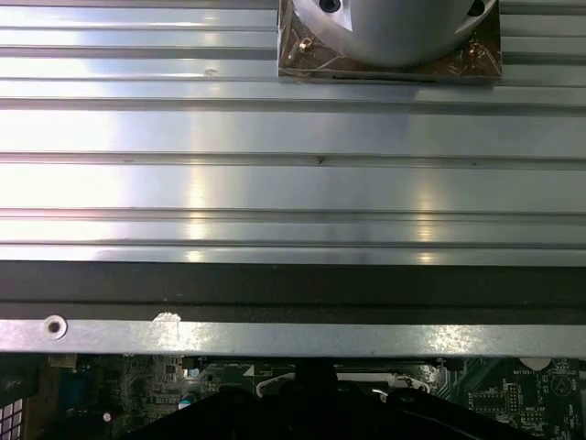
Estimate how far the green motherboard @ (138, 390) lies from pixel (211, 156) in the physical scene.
15.8 centimeters.
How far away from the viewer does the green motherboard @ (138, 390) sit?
21.7 centimeters.
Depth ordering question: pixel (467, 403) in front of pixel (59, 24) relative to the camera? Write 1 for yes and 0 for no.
1
